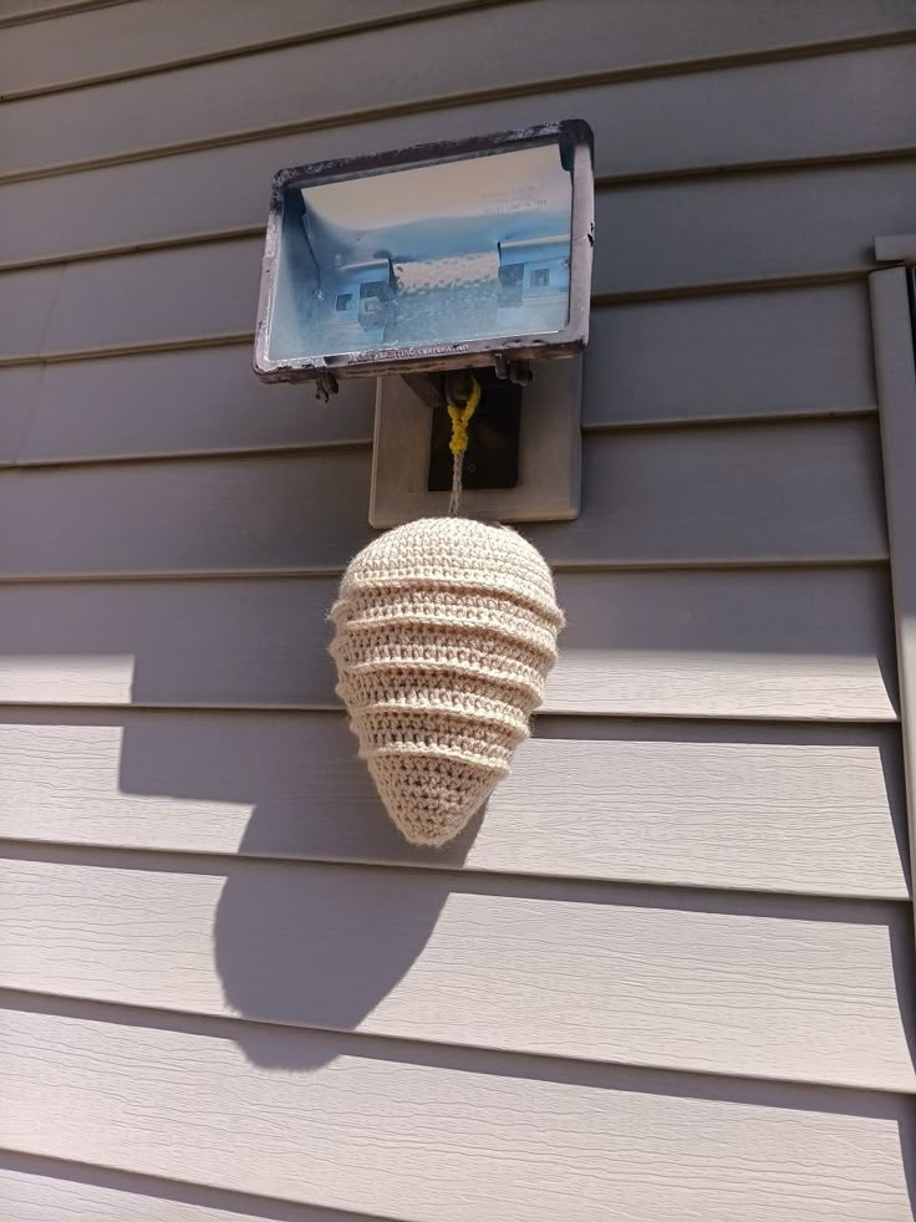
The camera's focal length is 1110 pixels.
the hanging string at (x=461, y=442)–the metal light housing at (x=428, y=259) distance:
4.3 inches
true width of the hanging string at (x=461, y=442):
0.4 inches
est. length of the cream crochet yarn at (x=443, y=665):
6.7 inches
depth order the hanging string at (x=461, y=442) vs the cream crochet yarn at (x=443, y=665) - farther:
the hanging string
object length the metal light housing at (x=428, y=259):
8.0 inches
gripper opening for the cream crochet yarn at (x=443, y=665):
4.4 inches
